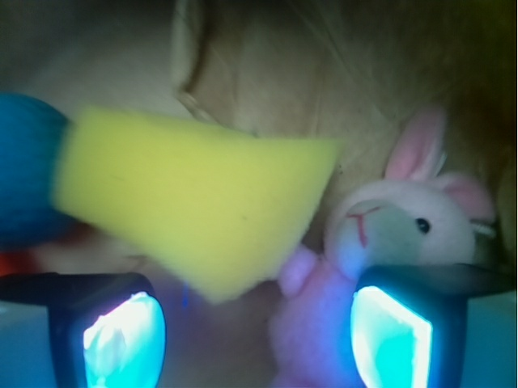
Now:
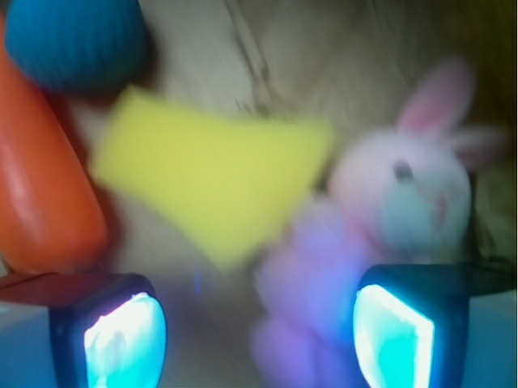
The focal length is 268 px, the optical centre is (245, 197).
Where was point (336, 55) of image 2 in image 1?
[316, 119]
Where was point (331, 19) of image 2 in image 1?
[301, 83]
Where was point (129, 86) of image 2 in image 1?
moved
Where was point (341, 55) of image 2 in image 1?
[321, 118]
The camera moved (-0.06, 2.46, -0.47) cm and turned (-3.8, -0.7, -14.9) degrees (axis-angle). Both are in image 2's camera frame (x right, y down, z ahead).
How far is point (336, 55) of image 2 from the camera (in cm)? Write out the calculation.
Match in image 1: (316, 119)
Lens distortion: too large to triangulate
Depth by eye ≈ 8.8 cm
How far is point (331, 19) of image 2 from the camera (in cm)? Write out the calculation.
Match in image 1: (301, 83)
Lens distortion: too large to triangulate
Depth by eye ≈ 8.8 cm
